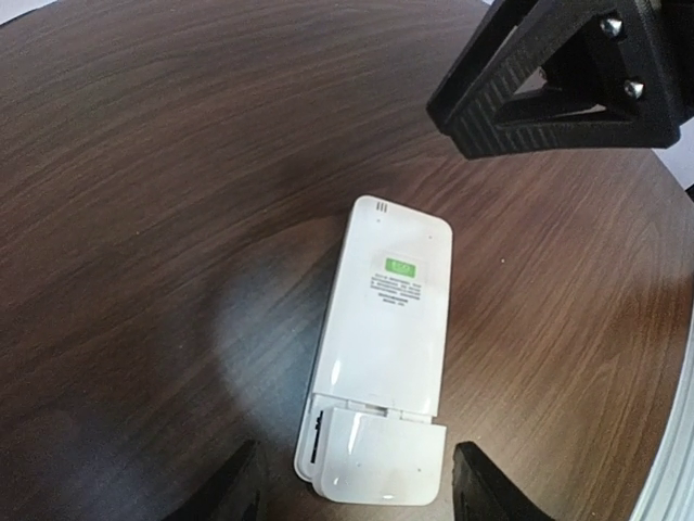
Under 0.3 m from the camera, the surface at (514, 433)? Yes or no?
yes

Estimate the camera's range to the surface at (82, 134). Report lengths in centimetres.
17.7 cm

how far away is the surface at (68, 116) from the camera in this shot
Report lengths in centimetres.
18.0 cm

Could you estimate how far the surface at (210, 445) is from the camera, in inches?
5.2 in

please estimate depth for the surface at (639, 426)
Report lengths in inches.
7.4 in

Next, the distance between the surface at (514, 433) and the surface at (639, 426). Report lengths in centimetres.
12.0 cm

